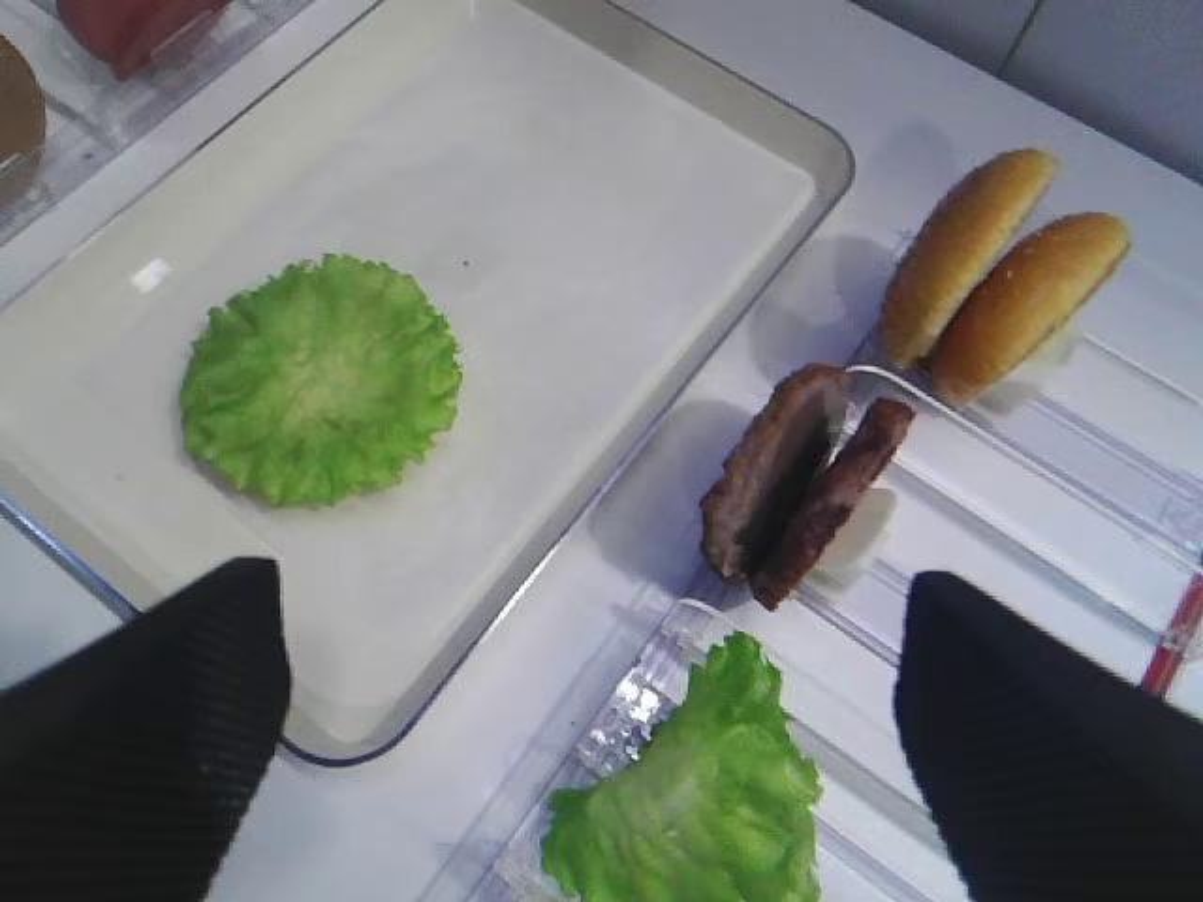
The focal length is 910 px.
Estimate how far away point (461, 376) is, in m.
0.39
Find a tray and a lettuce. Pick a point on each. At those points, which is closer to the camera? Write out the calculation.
Tray: pixel (587, 188), depth ≈ 45.7 cm
Lettuce: pixel (324, 376), depth ≈ 38.9 cm
Comparison: 38.9 < 45.7
Answer: lettuce
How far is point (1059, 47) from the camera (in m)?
0.48
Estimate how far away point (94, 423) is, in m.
0.40
